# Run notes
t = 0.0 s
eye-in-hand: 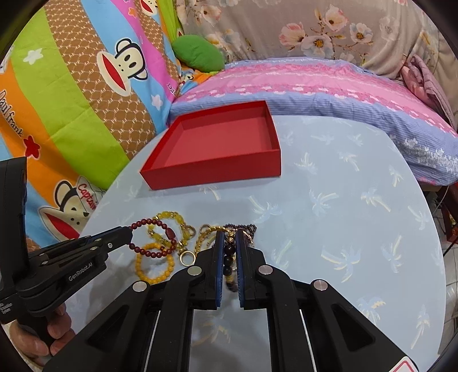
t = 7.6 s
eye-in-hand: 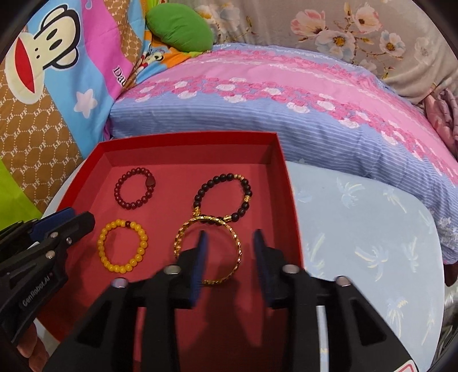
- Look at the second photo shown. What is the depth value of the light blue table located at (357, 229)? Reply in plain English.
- Approximately 15.5 centimeters.
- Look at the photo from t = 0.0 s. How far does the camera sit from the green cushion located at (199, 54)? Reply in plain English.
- It's 74.8 centimeters away.
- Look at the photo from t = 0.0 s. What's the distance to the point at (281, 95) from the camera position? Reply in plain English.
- Roughly 44.5 centimeters from the viewpoint.
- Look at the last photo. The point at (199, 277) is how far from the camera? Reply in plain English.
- That's 8.0 centimeters.
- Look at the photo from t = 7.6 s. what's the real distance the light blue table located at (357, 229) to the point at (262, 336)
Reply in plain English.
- Somewhere around 14.6 centimeters.
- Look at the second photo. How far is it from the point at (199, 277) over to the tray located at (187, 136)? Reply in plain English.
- Somewhere around 15.6 centimeters.
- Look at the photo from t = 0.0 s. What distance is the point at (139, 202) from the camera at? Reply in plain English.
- I'd estimate 30.5 centimeters.
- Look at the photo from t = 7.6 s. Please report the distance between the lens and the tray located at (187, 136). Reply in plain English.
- Maybe 19.1 centimeters.
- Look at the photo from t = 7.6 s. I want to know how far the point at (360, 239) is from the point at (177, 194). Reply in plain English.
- It's about 21.0 centimeters.
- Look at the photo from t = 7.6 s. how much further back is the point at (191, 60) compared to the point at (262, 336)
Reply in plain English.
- That's about 39.7 centimeters.
